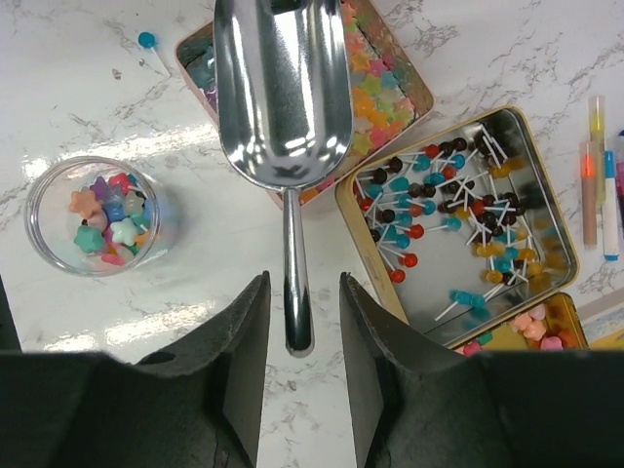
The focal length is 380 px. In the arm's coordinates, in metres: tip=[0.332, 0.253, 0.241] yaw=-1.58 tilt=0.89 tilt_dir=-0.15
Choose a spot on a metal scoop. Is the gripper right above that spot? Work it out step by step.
Metal scoop: at (283, 89)
Going straight down, the gripper lands at: (305, 288)
Offset right in the picture ≈ -0.007 m
Offset up in the picture ≈ 0.086 m
Picture right, in the arm's axes = (cos(yaw), sin(yaw)) = (cos(-1.58), sin(-1.58)) = (-0.009, -1.000)
Picture up, in the arm's axes = (-sin(yaw), cos(yaw)) = (1.000, -0.009)
Move = offset right × picture right + offset up × picture up = -0.007 × (-0.009, -1.000) + 0.086 × (1.000, -0.009) = (0.086, 0.006) m
Goal = tip + move = (0.332, 0.253) + (0.086, 0.006) = (0.418, 0.259) m
Distance to move = √(0.086² + 0.006²) = 0.086 m
Lined up (within 0.02 m)? 0.086 ≥ 0.02, so no
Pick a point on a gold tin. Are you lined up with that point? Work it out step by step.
Gold tin: at (546, 209)
Going straight down, the gripper lands at: (305, 288)
Offset right in the picture ≈ 0.272 m
Offset up in the picture ≈ 0.049 m
Picture right, in the arm's axes = (cos(yaw), sin(yaw)) = (cos(-1.58), sin(-1.58)) = (-0.009, -1.000)
Picture up, in the arm's axes = (-sin(yaw), cos(yaw)) = (1.000, -0.009)
Move = offset right × picture right + offset up × picture up = 0.272 × (-0.009, -1.000) + 0.049 × (1.000, -0.009) = (0.047, -0.272) m
Goal = tip + move = (0.332, 0.253) + (0.047, -0.272) = (0.379, -0.019) m
Distance to move = √(0.047² + (-0.272)²) = 0.276 m
Lined up (within 0.02 m)? 0.276 ≥ 0.02, so no
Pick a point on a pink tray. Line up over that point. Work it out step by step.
Pink tray: at (414, 93)
Going straight down, the gripper lands at: (305, 288)
Offset right in the picture ≈ 0.140 m
Offset up in the picture ≈ 0.160 m
Picture right, in the arm's axes = (cos(yaw), sin(yaw)) = (cos(-1.58), sin(-1.58)) = (-0.009, -1.000)
Picture up, in the arm's axes = (-sin(yaw), cos(yaw)) = (1.000, -0.009)
Move = offset right × picture right + offset up × picture up = 0.140 × (-0.009, -1.000) + 0.160 × (1.000, -0.009) = (0.159, -0.141) m
Goal = tip + move = (0.332, 0.253) + (0.159, -0.141) = (0.491, 0.112) m
Distance to move = √(0.159² + (-0.141)²) = 0.213 m
Lined up before moving (within 0.02 m)? 0.213 ≥ 0.02, so no
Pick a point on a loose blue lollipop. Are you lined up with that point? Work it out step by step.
Loose blue lollipop: at (145, 41)
Going straight down, the gripper lands at: (305, 288)
Offset right in the picture ≈ -0.111 m
Offset up in the picture ≈ 0.200 m
Picture right, in the arm's axes = (cos(yaw), sin(yaw)) = (cos(-1.58), sin(-1.58)) = (-0.009, -1.000)
Picture up, in the arm's axes = (-sin(yaw), cos(yaw)) = (1.000, -0.009)
Move = offset right × picture right + offset up × picture up = -0.111 × (-0.009, -1.000) + 0.200 × (1.000, -0.009) = (0.201, 0.109) m
Goal = tip + move = (0.332, 0.253) + (0.201, 0.109) = (0.533, 0.362) m
Distance to move = √(0.201² + 0.109²) = 0.229 m
Lined up (within 0.02 m)? 0.229 ≥ 0.02, so no
